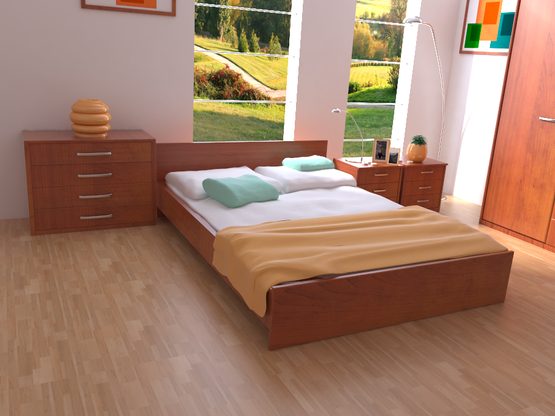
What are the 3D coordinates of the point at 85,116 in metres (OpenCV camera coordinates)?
(-1.24, -0.59, 3.51)

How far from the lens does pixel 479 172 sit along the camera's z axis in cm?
492

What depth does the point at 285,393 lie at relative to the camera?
204cm

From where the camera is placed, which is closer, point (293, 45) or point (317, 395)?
point (317, 395)

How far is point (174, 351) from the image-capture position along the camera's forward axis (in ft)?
7.46

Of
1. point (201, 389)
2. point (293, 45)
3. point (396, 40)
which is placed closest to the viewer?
point (201, 389)

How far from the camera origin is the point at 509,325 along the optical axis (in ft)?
8.77

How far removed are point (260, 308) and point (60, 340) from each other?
0.86m

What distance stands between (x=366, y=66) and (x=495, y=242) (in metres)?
4.29

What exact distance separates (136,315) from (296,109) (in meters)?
2.54

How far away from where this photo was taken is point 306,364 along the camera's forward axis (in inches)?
87.8

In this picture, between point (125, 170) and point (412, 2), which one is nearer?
point (125, 170)

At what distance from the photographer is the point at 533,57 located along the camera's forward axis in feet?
12.5

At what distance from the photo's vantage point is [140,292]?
2.79m

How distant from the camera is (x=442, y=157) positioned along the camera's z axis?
5.34 m

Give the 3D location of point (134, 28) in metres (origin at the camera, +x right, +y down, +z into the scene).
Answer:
(-1.00, -1.27, 3.81)

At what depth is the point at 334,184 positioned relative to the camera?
3.91 metres

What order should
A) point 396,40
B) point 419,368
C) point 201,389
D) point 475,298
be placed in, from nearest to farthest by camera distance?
point 201,389 < point 419,368 < point 475,298 < point 396,40

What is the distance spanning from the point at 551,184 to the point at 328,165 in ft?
5.18

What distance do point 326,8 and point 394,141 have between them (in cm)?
150

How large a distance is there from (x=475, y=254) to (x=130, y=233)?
2.21m

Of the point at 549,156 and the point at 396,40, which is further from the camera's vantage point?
the point at 396,40

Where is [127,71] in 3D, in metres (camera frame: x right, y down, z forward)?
(-1.07, -0.98, 3.87)
